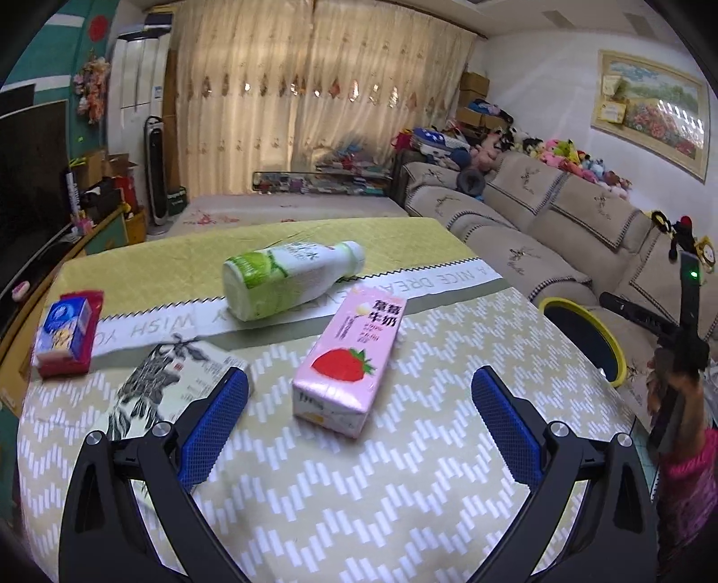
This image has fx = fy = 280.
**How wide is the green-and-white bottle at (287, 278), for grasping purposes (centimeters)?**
6.0 cm

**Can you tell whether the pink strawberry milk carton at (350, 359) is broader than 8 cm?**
No

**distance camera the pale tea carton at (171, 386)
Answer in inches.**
5.5 in

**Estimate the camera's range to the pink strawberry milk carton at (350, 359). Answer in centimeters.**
17.8 cm

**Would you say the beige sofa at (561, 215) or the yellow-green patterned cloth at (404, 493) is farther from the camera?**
The beige sofa

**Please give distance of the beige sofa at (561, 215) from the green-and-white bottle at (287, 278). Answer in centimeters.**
187.2 cm

